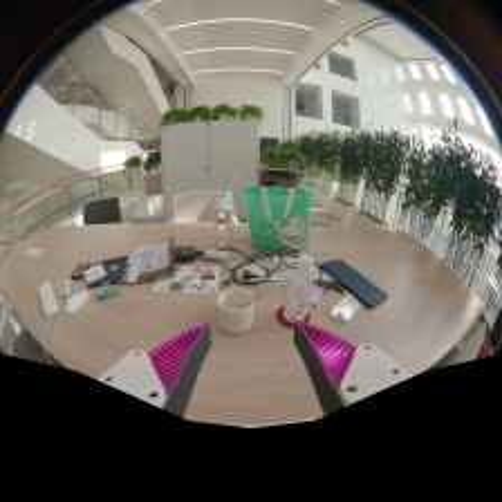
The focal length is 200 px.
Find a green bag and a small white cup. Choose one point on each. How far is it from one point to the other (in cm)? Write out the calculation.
Green bag: pixel (279, 216), depth: about 74.1 cm
Small white cup: pixel (231, 319), depth: about 40.3 cm
Difference across the image: about 31.5 cm
Depth difference = 74.1 - 40.3 = 33.8 cm
Straight-line distance = sqrt(difference across the image^2 + depth difference^2) = sqrt(31.5^2 + 33.8^2) = 46.2 cm
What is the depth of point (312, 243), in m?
0.906
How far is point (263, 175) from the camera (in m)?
2.963
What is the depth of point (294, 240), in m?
0.770
